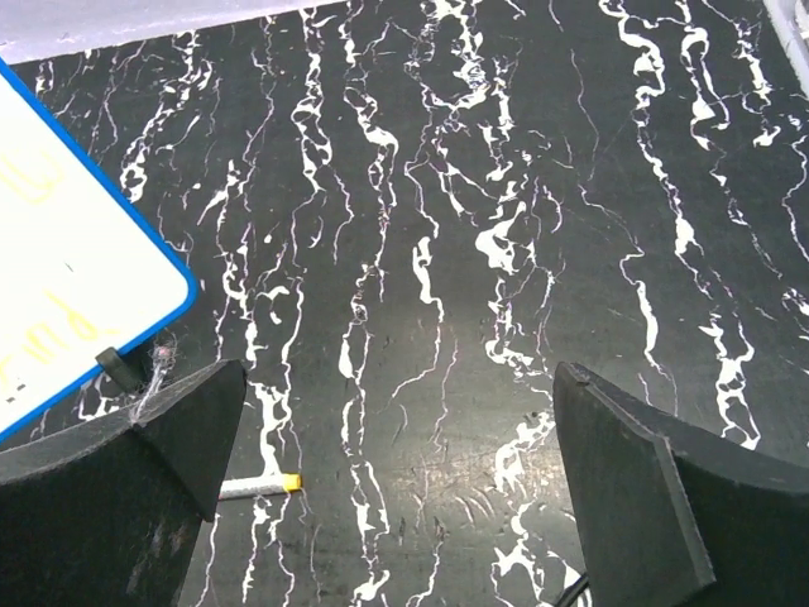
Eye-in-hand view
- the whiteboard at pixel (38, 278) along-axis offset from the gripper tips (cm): 15.1
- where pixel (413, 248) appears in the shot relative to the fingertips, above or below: above
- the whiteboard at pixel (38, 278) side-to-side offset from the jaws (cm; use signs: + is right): -22.9
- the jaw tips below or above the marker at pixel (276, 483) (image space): above
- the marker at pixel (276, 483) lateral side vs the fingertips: left
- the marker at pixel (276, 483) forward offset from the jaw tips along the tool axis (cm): 5.4
